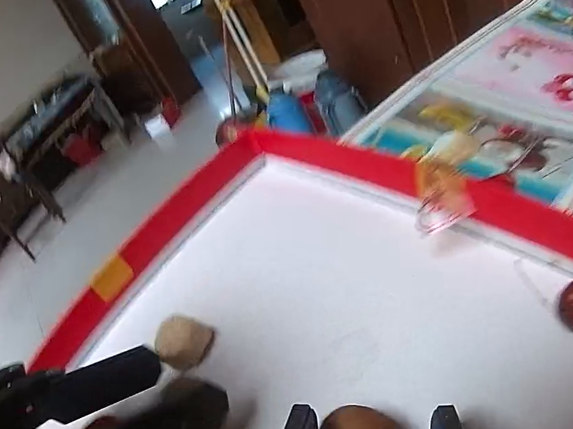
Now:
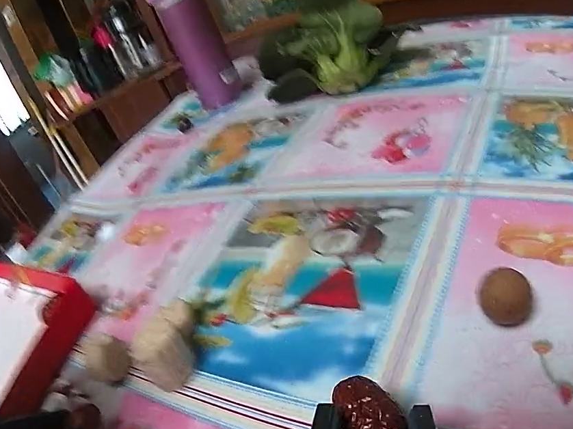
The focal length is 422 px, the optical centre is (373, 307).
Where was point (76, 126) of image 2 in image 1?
[255, 3]
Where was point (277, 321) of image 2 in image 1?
out of view
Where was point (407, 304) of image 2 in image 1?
out of view
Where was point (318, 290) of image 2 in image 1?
out of view
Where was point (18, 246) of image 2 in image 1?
[159, 119]
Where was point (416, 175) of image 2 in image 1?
out of view
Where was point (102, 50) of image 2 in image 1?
out of view
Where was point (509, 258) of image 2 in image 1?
out of view
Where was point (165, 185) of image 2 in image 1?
out of view
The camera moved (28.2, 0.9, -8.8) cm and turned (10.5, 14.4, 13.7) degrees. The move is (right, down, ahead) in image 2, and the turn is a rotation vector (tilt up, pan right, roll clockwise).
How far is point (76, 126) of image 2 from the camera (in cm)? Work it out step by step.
Match in image 1: (255, 3)
Lens distortion: too large to triangulate
Depth ≈ 155.6 cm
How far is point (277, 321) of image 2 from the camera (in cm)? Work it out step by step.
Match in image 1: out of view, so can't triangulate
Depth ≈ 19.4 cm
